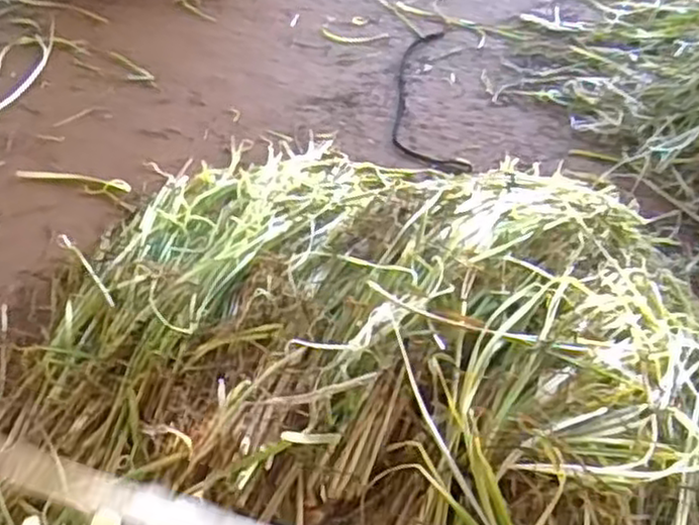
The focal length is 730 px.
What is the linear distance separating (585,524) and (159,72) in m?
1.21

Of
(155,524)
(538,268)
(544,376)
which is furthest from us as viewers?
(538,268)

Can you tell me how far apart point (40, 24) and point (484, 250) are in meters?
1.29

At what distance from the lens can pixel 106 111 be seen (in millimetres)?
1427

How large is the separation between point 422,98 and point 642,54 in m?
0.50

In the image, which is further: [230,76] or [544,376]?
[230,76]

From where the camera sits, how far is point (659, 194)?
125.5cm

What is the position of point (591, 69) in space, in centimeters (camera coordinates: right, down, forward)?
(50.6, -40.5, 153.4)

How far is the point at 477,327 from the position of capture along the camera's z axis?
0.77m

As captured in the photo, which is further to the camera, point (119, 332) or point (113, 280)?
point (113, 280)

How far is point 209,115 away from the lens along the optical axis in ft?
4.60

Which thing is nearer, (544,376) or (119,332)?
(544,376)

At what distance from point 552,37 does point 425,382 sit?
3.796ft

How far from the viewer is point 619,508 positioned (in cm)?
73.9

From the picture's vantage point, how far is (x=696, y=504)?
31.14 inches

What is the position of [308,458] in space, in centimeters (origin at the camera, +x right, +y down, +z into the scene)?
(-3.8, 18.4, 68.6)

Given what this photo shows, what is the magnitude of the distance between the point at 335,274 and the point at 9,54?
44.62 inches

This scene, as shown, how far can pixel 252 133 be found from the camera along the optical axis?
136.1 centimetres

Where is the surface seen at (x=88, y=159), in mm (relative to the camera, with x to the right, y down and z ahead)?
(-467, -185, 1312)

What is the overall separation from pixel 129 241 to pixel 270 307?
38.4 cm

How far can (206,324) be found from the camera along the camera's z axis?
87.5 cm

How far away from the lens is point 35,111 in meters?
1.43

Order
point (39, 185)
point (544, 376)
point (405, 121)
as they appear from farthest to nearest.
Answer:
1. point (405, 121)
2. point (39, 185)
3. point (544, 376)
